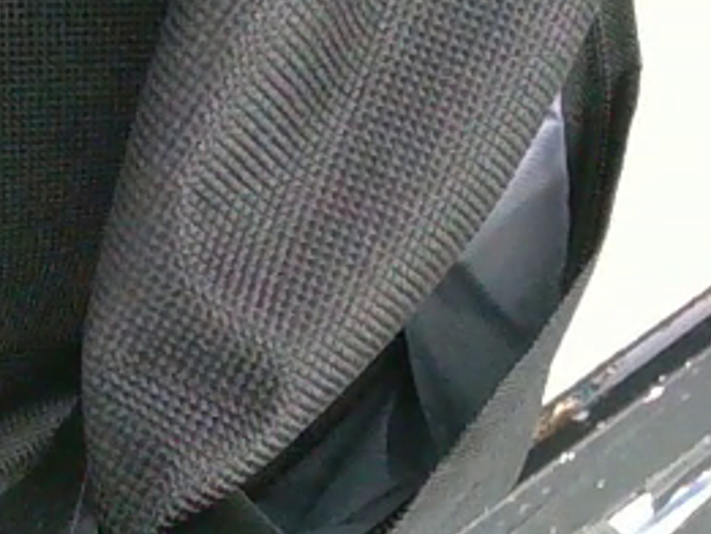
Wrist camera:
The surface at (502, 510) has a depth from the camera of 14.1 inches.
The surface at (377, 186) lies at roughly 4.7 inches from the camera.
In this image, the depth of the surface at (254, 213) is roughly 4.3 inches.
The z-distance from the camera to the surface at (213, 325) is 4.0 inches.
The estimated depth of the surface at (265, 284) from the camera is 4.3 inches.
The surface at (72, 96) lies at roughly 6.2 inches from the camera.
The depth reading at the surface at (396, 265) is 4.7 inches.
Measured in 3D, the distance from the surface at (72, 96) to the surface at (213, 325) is 2.8 inches.
